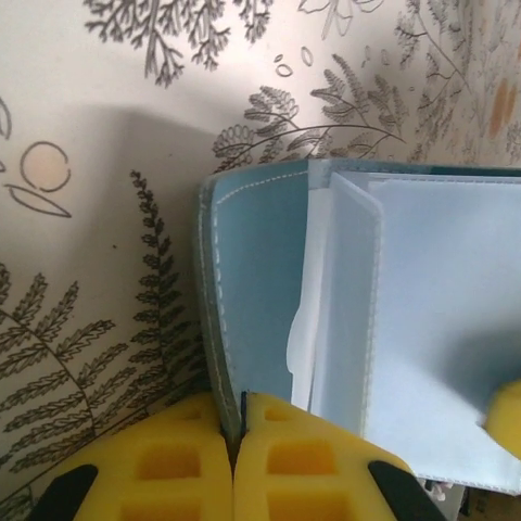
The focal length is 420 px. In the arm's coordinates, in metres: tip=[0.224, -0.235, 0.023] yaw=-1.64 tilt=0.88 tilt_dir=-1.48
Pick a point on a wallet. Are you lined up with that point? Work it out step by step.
Wallet: at (378, 293)
Spot straight below the gripper: (196, 396)
Error right in the picture ≈ 0.050 m
Error up in the picture ≈ 0.015 m
Picture right, in the arm's axes = (cos(yaw), sin(yaw)) = (cos(-1.64), sin(-1.64)) = (-0.069, -0.998)
Picture up, in the arm's axes = (-sin(yaw), cos(yaw)) = (0.998, -0.069)
Move = error right × picture right + error up × picture up = 0.050 × (-0.069, -0.998) + 0.015 × (0.998, -0.069) = (0.012, -0.051) m
Target = tip + move = (0.224, -0.235) + (0.012, -0.051) = (0.236, -0.286) m
Distance to move = √(0.012² + (-0.051)²) = 0.052 m
Lined up (within 0.02 m)? 0.052 ≥ 0.02, so no
